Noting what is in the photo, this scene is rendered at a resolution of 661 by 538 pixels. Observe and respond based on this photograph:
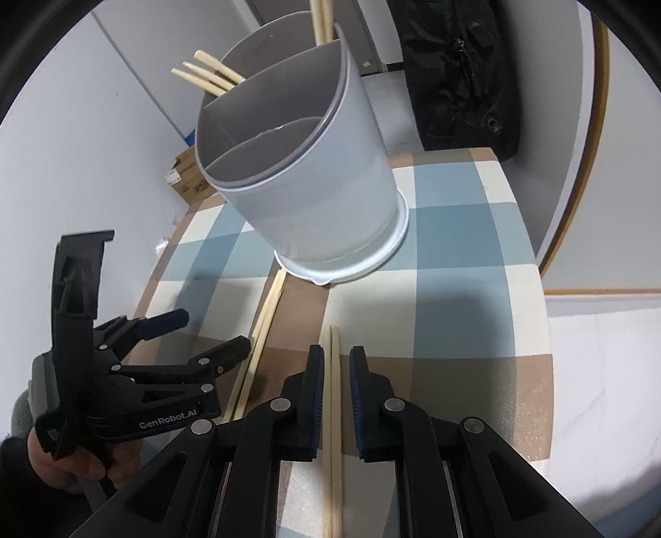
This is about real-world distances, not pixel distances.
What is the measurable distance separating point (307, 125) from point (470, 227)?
0.14 metres

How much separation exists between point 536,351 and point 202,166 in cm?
22.9

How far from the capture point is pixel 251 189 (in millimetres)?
123

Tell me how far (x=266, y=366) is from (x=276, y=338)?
0.02 meters

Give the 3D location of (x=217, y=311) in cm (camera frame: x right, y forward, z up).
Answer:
(-10.6, 22.5, -3.9)

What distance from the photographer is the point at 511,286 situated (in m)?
0.14

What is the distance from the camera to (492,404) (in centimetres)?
10.7

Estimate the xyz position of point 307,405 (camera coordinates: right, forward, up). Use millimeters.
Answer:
(-8, 79, -46)

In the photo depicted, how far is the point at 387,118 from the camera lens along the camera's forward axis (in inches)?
46.60

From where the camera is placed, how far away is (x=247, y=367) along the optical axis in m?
0.18

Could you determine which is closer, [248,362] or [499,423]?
[499,423]

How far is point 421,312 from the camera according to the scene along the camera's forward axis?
0.15 m

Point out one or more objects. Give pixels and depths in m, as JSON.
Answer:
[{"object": "table", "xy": [476, 247], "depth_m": 0.166}]

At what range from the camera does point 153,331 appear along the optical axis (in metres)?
0.19

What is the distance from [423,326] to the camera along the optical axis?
150 mm

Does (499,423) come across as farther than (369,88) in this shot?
No

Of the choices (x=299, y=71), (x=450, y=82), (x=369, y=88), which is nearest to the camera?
(x=299, y=71)

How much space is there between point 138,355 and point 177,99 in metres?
1.42
